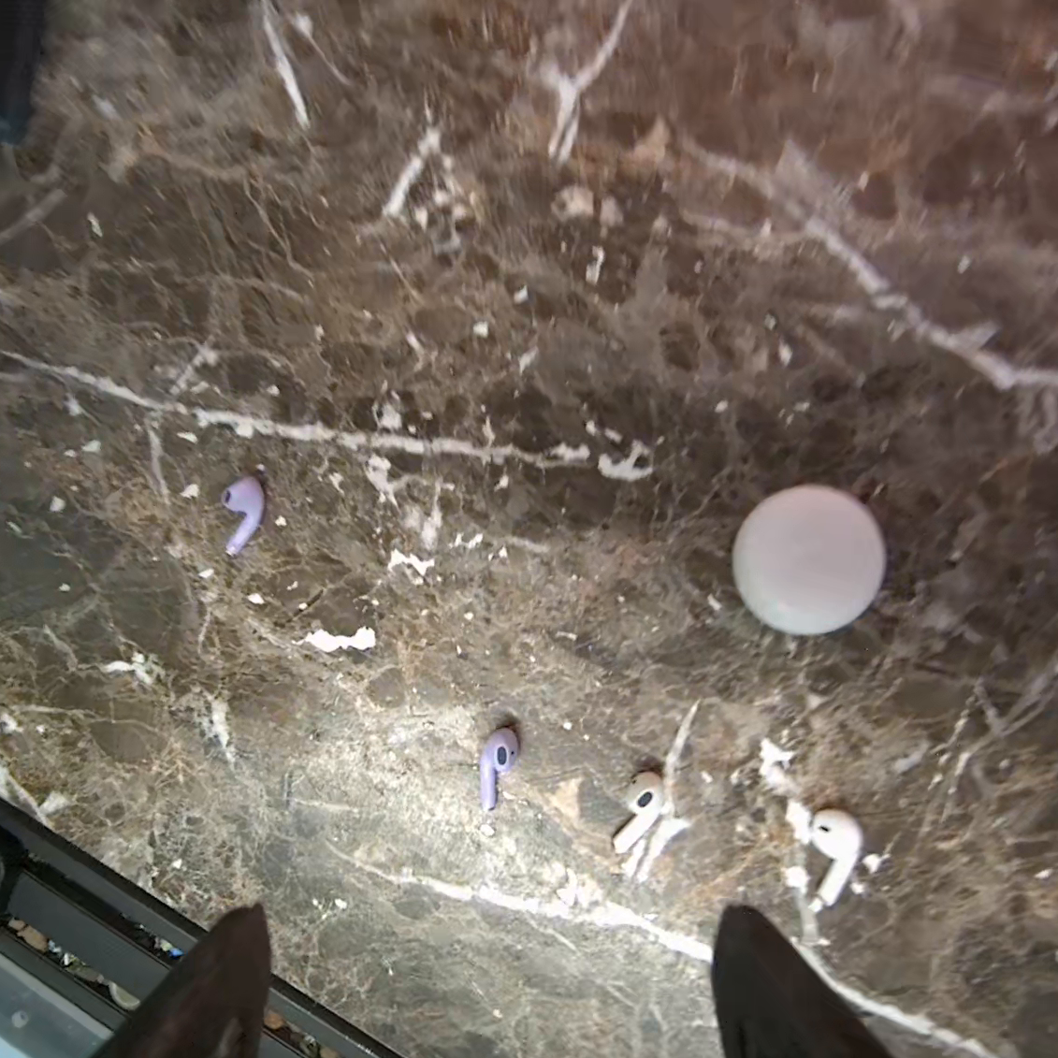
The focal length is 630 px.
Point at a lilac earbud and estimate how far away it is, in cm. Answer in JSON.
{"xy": [502, 746], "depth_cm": 24.9}
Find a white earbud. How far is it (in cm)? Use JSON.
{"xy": [833, 824], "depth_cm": 23.0}
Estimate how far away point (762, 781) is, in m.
0.24
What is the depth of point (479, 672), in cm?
26.1
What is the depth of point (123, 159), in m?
0.29
